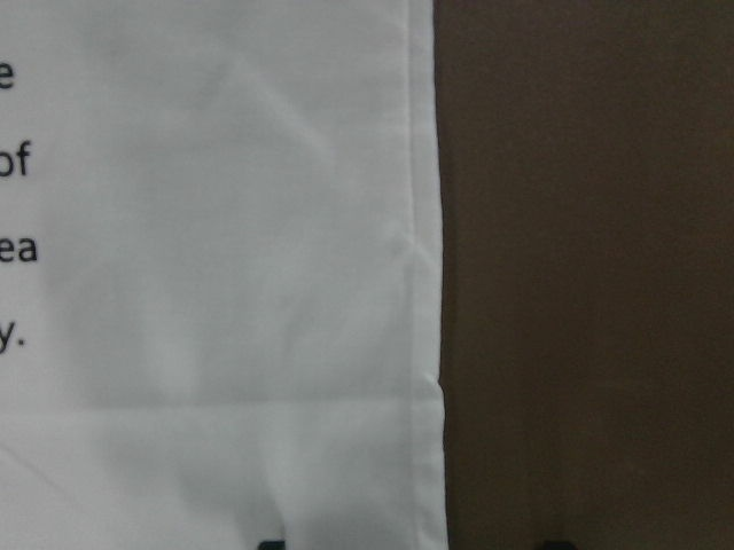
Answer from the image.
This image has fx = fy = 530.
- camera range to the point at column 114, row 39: 134mm
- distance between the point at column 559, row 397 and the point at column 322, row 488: 68mm
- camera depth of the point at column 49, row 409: 146mm
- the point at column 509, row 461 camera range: 143mm
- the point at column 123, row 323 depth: 142mm
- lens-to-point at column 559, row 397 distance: 140mm
